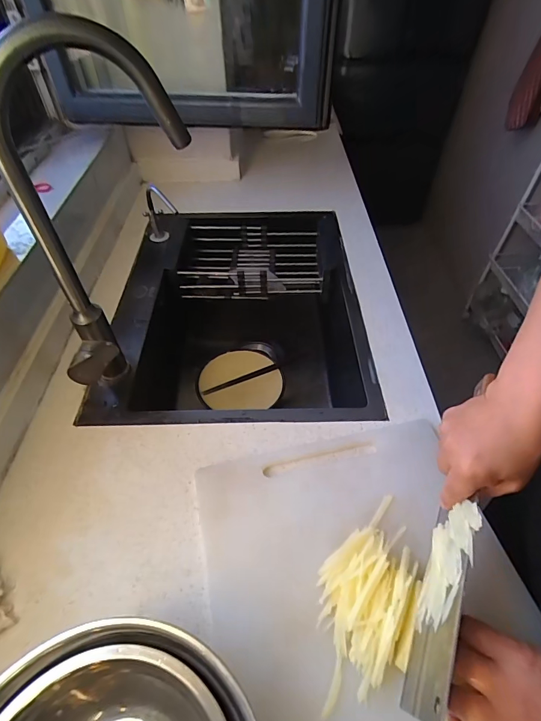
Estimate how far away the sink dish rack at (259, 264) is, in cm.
88.3
